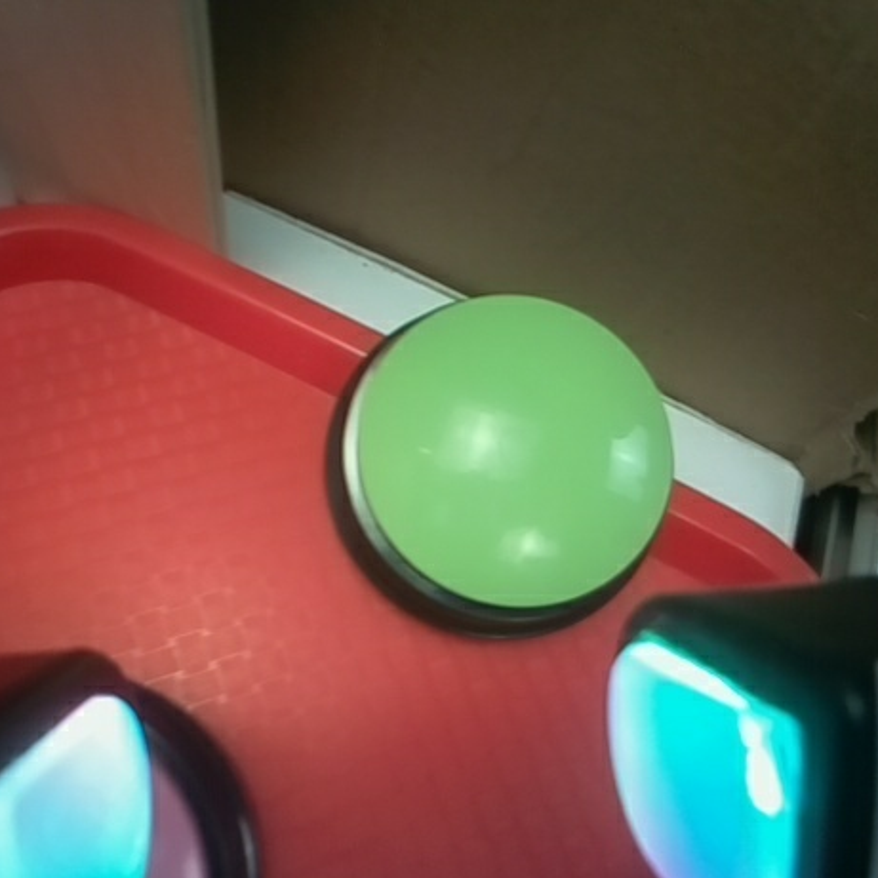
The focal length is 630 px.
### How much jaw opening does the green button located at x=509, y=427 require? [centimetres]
7.4 cm

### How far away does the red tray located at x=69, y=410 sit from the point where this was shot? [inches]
6.9 in

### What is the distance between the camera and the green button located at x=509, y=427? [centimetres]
13.8 cm

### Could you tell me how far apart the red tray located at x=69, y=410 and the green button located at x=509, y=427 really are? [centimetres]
12.3 cm

